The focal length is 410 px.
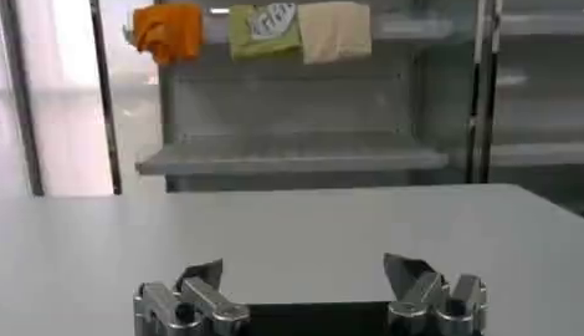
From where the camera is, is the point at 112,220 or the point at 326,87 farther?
the point at 326,87

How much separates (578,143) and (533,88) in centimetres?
29.6

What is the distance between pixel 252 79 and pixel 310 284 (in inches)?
48.37

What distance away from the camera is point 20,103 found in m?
1.77

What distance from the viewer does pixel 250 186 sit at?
1.55 meters

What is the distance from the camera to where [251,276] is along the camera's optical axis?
1.240 feet

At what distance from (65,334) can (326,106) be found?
130.3 centimetres

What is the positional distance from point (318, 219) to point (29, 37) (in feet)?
5.75

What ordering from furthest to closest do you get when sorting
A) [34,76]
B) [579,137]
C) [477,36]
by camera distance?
[34,76], [579,137], [477,36]

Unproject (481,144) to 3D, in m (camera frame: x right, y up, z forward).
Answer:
(0.495, 0.060, 1.069)

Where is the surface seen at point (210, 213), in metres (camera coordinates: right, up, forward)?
(-0.109, -0.061, 0.554)

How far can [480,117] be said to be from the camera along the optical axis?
41.65 inches

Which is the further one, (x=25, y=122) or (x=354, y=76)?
(x=25, y=122)

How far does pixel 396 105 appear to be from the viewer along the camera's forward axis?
4.950 feet

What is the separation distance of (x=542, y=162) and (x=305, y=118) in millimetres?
783

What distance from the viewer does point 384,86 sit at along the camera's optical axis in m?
1.50

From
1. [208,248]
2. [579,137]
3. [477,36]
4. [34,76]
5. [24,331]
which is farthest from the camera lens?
[34,76]

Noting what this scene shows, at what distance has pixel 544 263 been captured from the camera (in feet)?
1.27

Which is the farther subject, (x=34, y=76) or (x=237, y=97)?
(x=34, y=76)

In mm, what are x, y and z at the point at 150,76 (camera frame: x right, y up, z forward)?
(-508, 327, 1495)

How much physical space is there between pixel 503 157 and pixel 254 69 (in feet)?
2.87

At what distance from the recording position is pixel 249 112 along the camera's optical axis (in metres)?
1.53

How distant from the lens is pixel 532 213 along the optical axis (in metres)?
0.52
